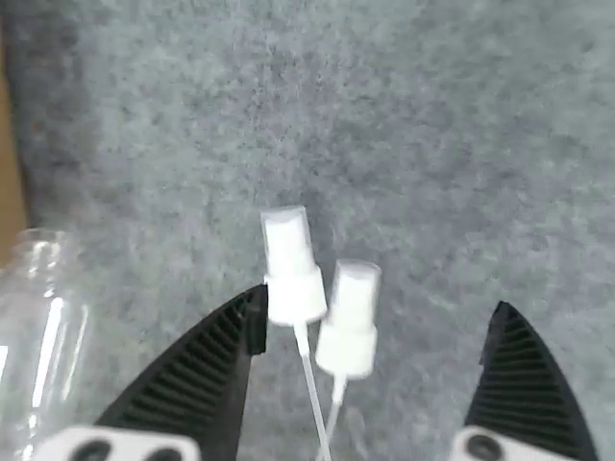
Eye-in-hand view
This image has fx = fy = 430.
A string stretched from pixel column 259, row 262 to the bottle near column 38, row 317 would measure 9.3 centimeters.
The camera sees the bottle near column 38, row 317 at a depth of 17.8 centimeters.
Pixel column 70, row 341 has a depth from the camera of 18.1 centimeters.
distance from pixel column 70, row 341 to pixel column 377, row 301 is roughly 12.9 centimeters
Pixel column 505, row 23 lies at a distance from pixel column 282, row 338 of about 15.3 centimeters.
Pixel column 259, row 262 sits 17.9 centimeters from the camera.
